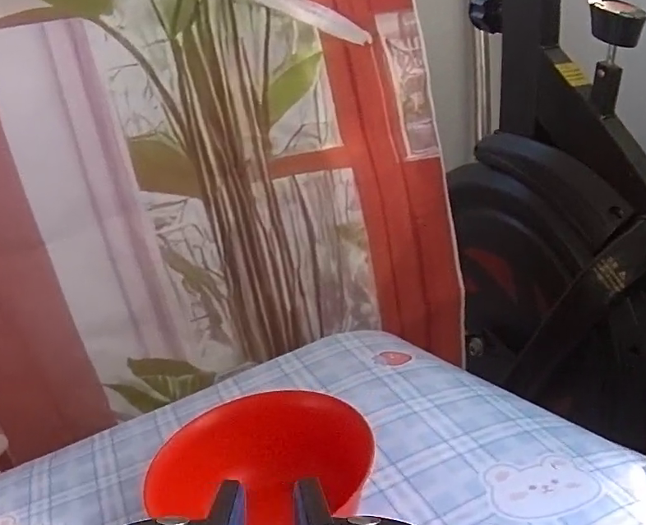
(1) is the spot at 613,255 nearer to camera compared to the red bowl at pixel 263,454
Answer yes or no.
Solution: No.
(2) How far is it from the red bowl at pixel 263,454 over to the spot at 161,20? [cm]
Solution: ~35.9 centimetres.
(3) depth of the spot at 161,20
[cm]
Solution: ~47.8 centimetres.
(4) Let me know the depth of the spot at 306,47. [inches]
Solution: ~21.1 inches.
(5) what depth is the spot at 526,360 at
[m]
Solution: ~0.694 metres.
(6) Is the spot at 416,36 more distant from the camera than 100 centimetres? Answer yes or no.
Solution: No.
